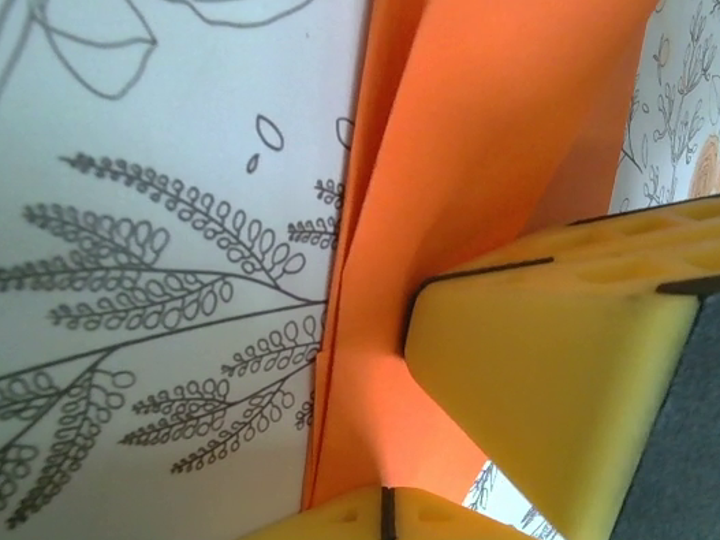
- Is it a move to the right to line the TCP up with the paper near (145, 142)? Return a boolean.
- false
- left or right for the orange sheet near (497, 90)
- right
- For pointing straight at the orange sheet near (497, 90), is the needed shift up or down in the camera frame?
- up
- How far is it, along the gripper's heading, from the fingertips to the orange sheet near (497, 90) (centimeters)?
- 2.3 cm
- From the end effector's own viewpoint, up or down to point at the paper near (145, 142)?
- up
